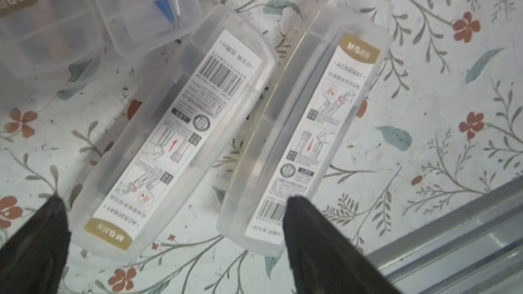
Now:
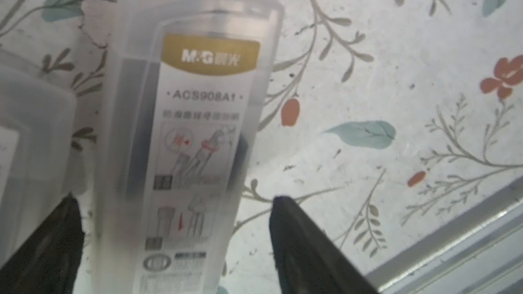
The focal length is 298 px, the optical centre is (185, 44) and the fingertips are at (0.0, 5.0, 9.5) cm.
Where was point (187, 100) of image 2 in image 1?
[341, 69]
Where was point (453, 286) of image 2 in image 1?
[425, 281]
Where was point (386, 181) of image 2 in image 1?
[400, 176]
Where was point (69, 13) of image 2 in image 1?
[275, 12]
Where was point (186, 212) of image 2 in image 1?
[315, 139]
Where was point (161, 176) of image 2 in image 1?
[313, 110]
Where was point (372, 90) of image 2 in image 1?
[405, 109]
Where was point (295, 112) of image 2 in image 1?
[364, 109]
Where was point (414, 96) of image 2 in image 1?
[425, 120]
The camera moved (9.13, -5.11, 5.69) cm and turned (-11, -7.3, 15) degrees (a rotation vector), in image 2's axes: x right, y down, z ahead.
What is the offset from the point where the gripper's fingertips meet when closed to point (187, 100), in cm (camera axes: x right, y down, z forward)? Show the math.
Same point in image 1: (341, 69)
Lens distortion: small
With the camera's turn undone = (341, 69) rotated by (11, 7.3, -15) degrees = (389, -39)
Parallax in x = 389 - 187 = 202 px
Pixels from centre = 389 - 185 = 204 px
Depth = (focal length * move right - pixels from centre * move ahead) / parallax = (298 * 9.13 - 204 * 5.69) / 202 = (2720.74 - 1160.76) / 202 = 1559.98 / 202 = 7.7 cm
Right of the camera = (x - centre x) * depth / focal length = (187 - 185) * 7.7 / 298 = 0.1 cm
Down from the camera = (y - centre y) * depth / focal length = (100 - 44) * 7.7 / 298 = 1.4 cm
From the fingertips = (right, down, depth) - fingertips = (0.1, 1.4, 7.7) - (0.0, 5.0, 9.5) = (0.1, -3.6, -1.8) cm
Between the fingers? no
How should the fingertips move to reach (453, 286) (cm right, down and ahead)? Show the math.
Same point in image 1: (425, 281)
Lens distortion: small
With the camera's turn undone = (425, 281) rotated by (11, 7.3, -15) degrees = (512, 150)
Parallax in y = 150 - 286 = -136 px
Pixels from centre = 150 - 44 = 106 px
Depth = (focal length * move down - pixels from centre * move ahead) / parallax = (298 * (-5.11) - 106 * 5.69) / (-136) = (-1522.78 - 603.14) / (-136) = -2125.92 / (-136) = 15.6 cm
Right of the camera: about 14.2 cm
Down from the camera: about 11.9 cm
From the fingertips = (right, down, depth) - fingertips = (14.2, 11.9, 15.6) - (0.0, 5.0, 9.5) = (14.2, 6.9, 6.1) cm
Between the fingers? no
